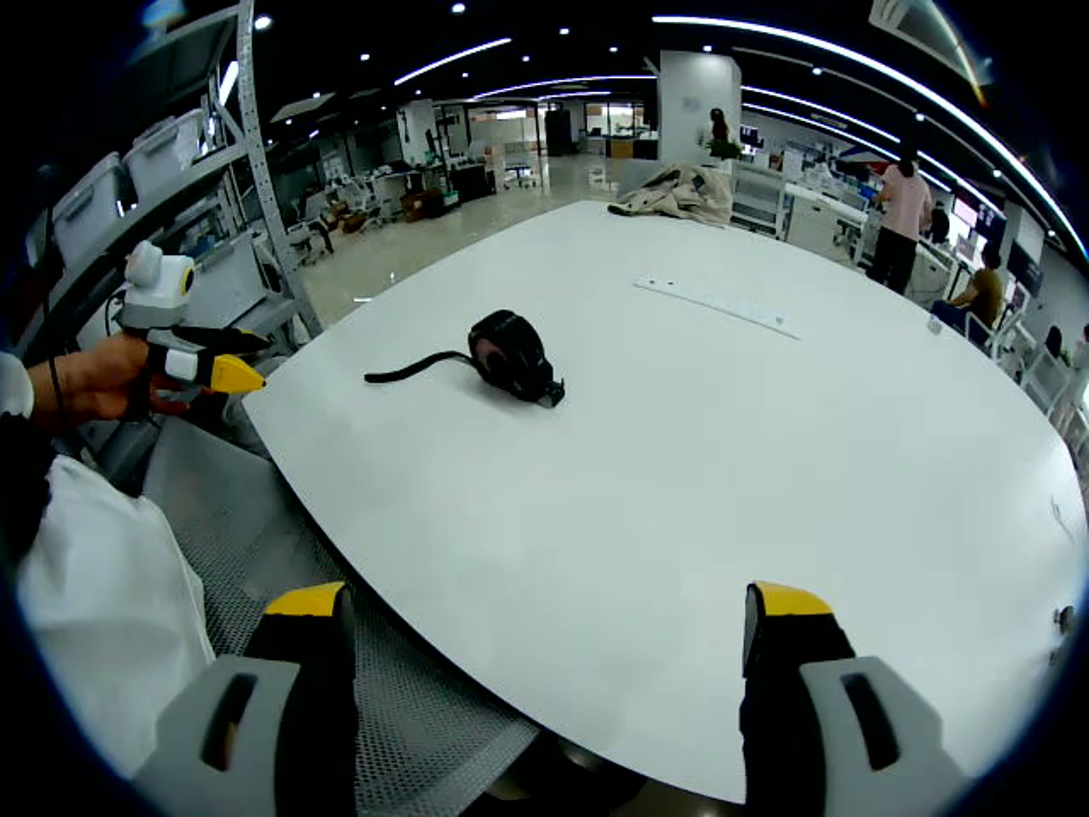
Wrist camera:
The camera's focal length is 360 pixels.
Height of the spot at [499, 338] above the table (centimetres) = 8
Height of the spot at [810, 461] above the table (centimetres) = 0
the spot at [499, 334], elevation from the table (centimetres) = 8
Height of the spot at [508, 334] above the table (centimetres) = 8
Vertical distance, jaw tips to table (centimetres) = 14
